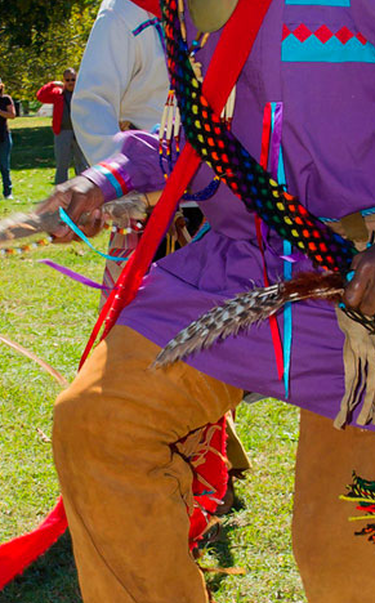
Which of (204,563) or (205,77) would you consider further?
(204,563)

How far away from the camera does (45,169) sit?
23.6 m

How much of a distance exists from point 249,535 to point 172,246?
1.32 m

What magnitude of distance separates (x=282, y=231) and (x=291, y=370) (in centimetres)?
30

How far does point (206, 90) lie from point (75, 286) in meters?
7.23

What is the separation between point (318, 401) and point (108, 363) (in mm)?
452

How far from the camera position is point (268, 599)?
12.0ft

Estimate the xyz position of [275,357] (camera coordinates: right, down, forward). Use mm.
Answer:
(184, 117, 2452)

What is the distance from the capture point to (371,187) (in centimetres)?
244

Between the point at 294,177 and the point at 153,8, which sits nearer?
the point at 294,177

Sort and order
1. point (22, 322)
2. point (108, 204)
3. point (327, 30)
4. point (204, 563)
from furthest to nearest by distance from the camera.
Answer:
point (22, 322), point (204, 563), point (108, 204), point (327, 30)

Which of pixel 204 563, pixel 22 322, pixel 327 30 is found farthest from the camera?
pixel 22 322

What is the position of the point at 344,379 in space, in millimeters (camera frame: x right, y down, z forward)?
(324, 160, 2413)

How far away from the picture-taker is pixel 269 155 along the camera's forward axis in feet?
7.99

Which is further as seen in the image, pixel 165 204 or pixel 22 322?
pixel 22 322

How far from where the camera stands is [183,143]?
2.65m

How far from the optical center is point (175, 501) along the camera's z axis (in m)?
2.50

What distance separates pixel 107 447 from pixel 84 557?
28 centimetres

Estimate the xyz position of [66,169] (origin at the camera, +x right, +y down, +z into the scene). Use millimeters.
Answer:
(-1836, -2002, 17539)

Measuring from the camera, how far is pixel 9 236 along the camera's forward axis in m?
2.58

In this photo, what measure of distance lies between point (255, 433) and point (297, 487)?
8.95 feet

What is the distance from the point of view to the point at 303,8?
234cm

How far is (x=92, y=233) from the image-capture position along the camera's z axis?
109 inches
